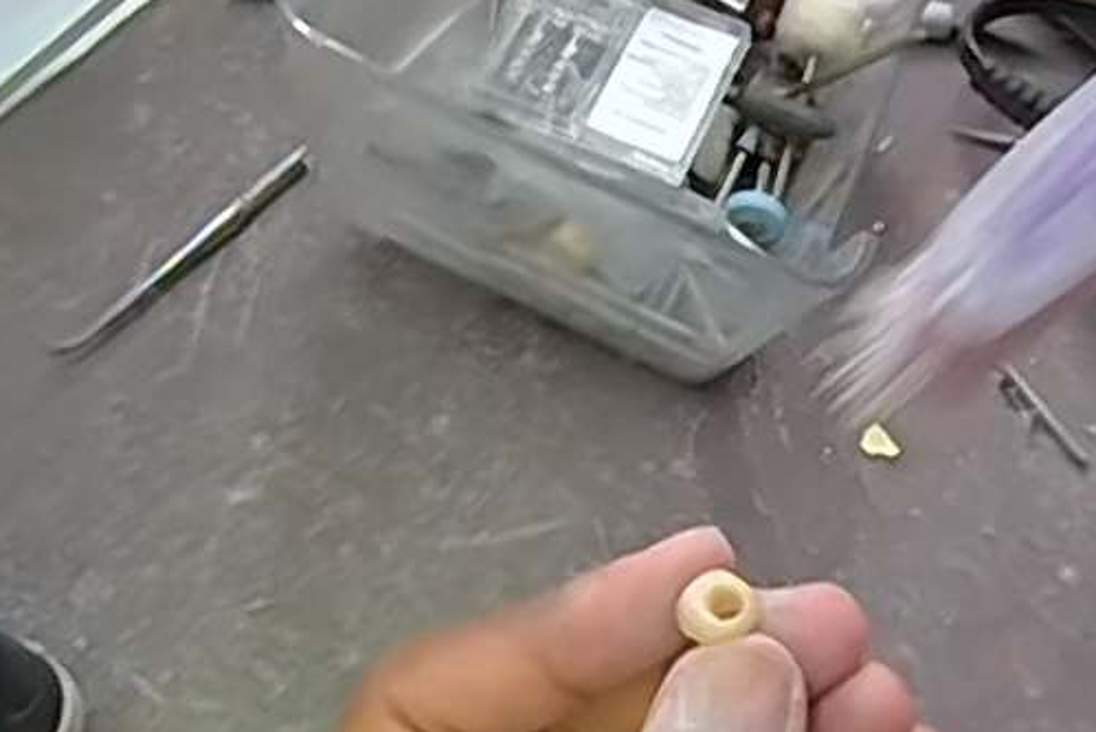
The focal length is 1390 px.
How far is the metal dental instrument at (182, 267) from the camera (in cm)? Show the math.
Opposite edges: (64, 361), (308, 159)
Real span: about 6.0 cm
Apparent span = sqrt((308 - 64)^2 + (361 - 159)^2) = 317 px
Depth = focal length * real span / apparent span = 1390 * 6.0 / 317 = 26.3 cm
